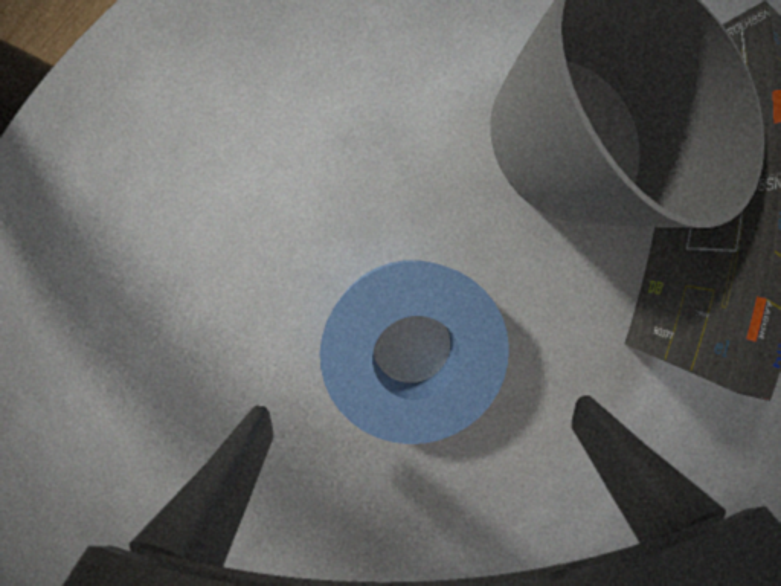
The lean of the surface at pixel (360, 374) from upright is 90 deg.
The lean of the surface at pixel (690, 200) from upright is 3 deg.
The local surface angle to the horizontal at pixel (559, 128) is 88 deg.
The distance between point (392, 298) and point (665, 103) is 141 millimeters.
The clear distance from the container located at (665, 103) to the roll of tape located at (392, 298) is 40 millimeters.
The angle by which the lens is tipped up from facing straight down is 7 deg.
